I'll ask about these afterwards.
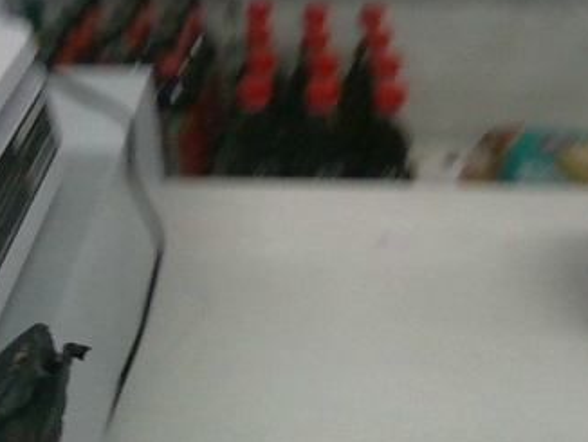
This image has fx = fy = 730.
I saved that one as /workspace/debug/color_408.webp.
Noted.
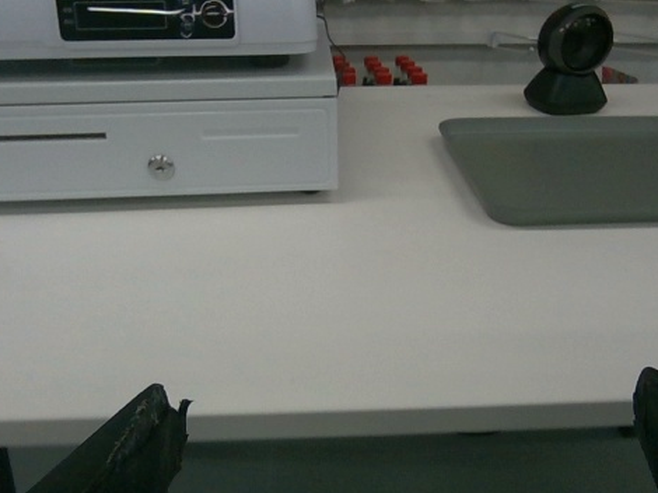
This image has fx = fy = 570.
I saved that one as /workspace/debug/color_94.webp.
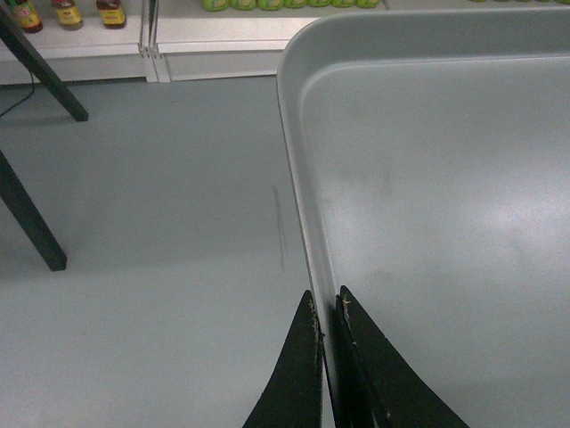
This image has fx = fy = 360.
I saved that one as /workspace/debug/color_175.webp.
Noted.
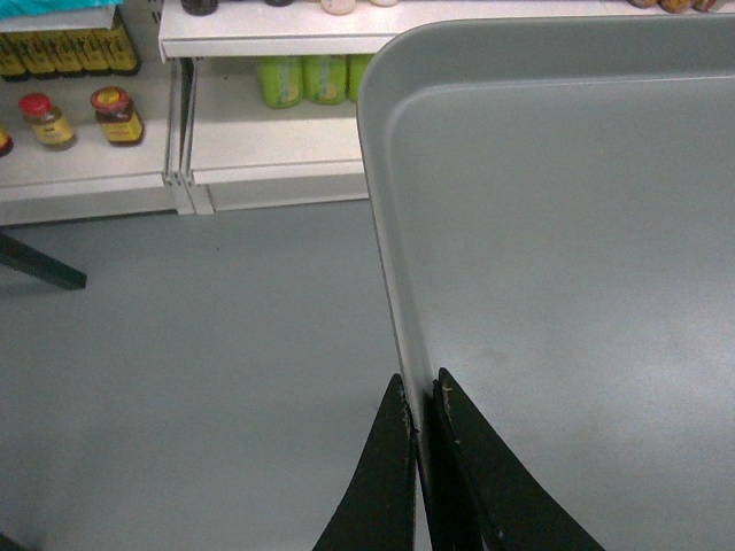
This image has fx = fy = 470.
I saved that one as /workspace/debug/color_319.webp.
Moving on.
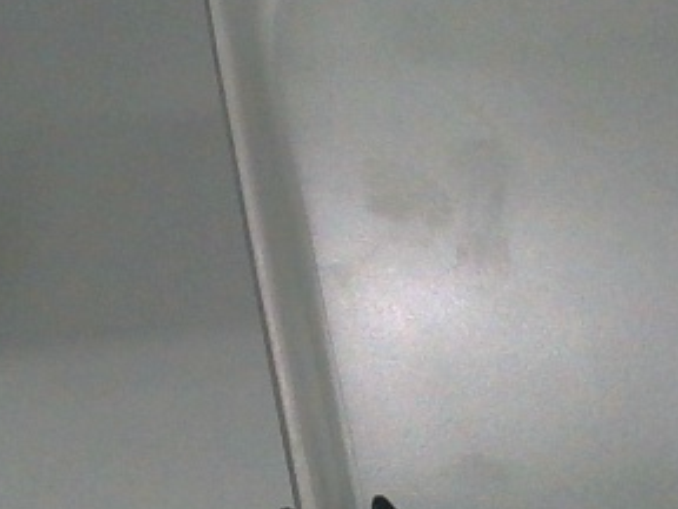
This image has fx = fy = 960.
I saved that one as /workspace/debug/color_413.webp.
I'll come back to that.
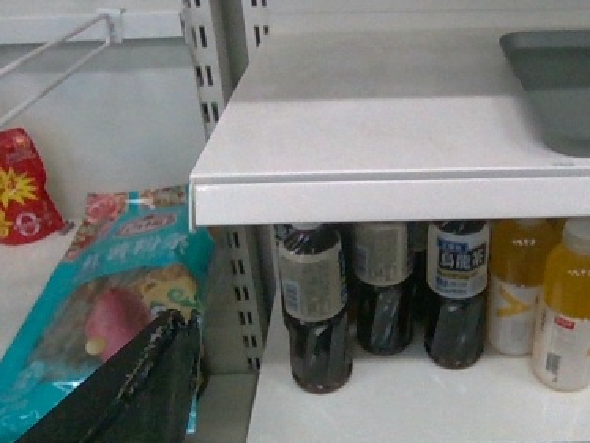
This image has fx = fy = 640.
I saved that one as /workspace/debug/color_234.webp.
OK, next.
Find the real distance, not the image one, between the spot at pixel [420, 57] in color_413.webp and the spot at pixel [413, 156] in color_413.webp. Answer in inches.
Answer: 0.6 inches.
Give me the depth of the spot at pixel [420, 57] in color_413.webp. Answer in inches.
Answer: 5.3 inches.
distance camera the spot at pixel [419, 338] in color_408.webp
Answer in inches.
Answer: 17.7 inches.
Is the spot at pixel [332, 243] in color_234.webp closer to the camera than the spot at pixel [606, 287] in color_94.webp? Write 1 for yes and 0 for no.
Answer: 0
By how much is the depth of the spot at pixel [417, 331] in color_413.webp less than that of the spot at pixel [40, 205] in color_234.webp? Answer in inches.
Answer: 29.0 inches.
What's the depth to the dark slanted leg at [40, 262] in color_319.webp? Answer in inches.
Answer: 34.5 inches.
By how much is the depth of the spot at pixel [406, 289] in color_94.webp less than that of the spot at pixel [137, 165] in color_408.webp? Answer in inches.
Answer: 2.4 inches.
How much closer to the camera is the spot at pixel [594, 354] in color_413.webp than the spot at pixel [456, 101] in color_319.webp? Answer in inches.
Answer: 1.0 inches.
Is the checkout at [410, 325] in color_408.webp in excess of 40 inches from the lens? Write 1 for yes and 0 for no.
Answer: 0
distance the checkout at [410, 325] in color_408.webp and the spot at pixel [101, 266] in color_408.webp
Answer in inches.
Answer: 7.7 inches.
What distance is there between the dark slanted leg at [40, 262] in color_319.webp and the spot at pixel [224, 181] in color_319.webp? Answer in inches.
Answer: 15.0 inches.
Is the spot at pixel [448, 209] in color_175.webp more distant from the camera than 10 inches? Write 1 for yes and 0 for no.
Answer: 0
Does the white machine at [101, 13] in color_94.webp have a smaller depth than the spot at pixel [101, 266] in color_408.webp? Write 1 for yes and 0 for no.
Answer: 0
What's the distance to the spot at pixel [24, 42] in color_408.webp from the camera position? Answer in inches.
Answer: 12.4 inches.
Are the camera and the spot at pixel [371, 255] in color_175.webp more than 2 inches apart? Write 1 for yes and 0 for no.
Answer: 1
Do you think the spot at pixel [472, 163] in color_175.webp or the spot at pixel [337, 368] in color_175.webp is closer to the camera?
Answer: The spot at pixel [337, 368] in color_175.webp.
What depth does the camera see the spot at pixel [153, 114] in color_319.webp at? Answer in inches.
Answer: 42.1 inches.
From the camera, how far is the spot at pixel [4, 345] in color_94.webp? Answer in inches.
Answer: 13.2 inches.
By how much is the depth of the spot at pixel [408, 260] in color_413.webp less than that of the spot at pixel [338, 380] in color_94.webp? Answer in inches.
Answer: 7.3 inches.
